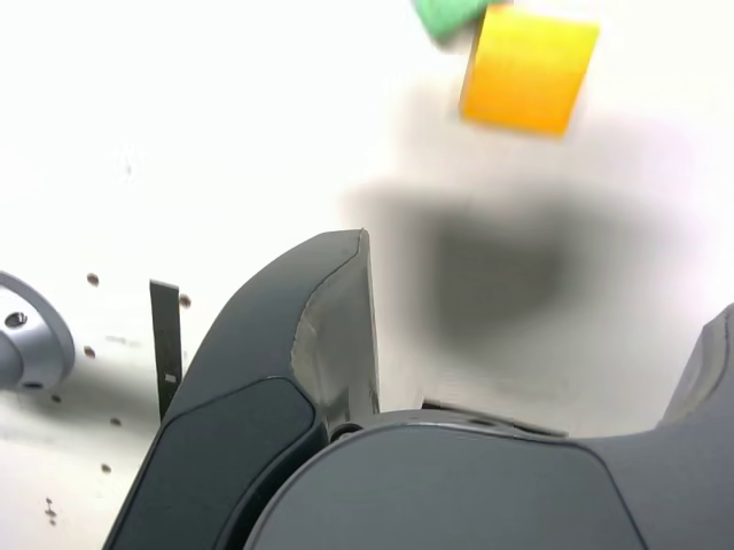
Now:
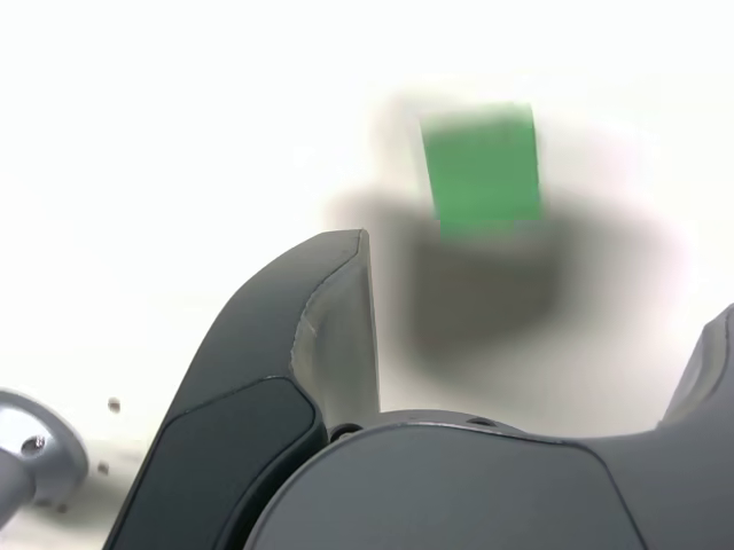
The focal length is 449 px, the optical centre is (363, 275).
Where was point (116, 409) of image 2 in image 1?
[95, 283]
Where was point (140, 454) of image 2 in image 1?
[123, 335]
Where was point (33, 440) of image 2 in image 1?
[16, 315]
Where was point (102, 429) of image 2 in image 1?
[85, 308]
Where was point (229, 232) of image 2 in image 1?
[189, 63]
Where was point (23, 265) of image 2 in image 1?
out of view
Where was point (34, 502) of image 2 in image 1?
[24, 383]
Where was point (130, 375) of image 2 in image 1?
[105, 244]
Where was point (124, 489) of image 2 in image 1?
[112, 377]
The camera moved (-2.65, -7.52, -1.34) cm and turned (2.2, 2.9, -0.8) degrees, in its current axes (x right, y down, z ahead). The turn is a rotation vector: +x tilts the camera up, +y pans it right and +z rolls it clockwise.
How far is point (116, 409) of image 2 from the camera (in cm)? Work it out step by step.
Same point in image 1: (95, 283)
Lens distortion: small
With the camera's turn undone = (95, 283) rotated by (-2.2, -2.9, 0.8) degrees = (63, 297)
Shift in y = 297 - 409 = -112 px
Pixels from centre = 297 - 275 = 22 px
Depth = (focal length * move down - pixels from centre * move ahead) / shift = (449 * (-7.52) - 22 * (-1.34)) / (-112) = (-3376.48 - (-29.48)) / (-112) = -3347 / (-112) = 29.9 cm
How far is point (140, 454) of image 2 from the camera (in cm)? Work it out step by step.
Same point in image 1: (123, 335)
Lens distortion: small
With the camera's turn undone = (123, 335) rotated by (-2.2, -2.9, 0.8) degrees = (90, 351)
Shift in y = 351 - 454 = -103 px
Pixels from centre = 351 - 275 = 76 px
Depth = (focal length * move down - pixels from centre * move ahead) / shift = (449 * (-7.52) - 76 * (-1.34)) / (-103) = (-3376.48 - (-101.84)) / (-103) = -3274.64 / (-103) = 31.8 cm
